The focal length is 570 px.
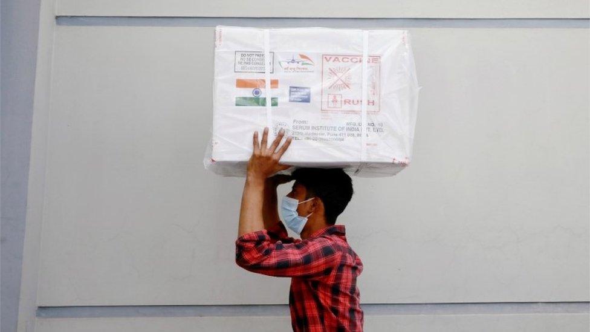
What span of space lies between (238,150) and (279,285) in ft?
3.91

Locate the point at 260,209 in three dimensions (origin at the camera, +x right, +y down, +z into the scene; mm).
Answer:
(-124, 158, 2055)

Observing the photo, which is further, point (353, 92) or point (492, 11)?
point (492, 11)

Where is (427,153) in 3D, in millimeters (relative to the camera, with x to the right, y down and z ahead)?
(710, -65, 3021)

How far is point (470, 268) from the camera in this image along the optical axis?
300 cm

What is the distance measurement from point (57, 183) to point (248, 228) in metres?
1.43

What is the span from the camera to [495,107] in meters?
3.04

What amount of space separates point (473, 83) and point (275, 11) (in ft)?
3.71

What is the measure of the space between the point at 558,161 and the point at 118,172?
7.71ft

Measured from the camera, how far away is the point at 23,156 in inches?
112

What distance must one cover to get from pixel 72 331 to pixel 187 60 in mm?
1528

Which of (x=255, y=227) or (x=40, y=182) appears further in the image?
(x=40, y=182)

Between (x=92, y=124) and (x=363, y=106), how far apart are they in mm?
1620

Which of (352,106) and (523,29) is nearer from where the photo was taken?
(352,106)

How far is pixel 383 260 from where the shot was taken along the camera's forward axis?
299 cm

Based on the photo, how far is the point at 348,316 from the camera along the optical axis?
6.75ft

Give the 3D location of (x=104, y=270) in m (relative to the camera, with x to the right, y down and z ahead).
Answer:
(-0.99, 0.54, 2.93)

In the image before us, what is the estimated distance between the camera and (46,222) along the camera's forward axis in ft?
9.64

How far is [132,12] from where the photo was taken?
9.86ft

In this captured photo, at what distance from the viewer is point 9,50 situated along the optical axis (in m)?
2.89

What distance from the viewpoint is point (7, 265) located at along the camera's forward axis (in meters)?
2.81
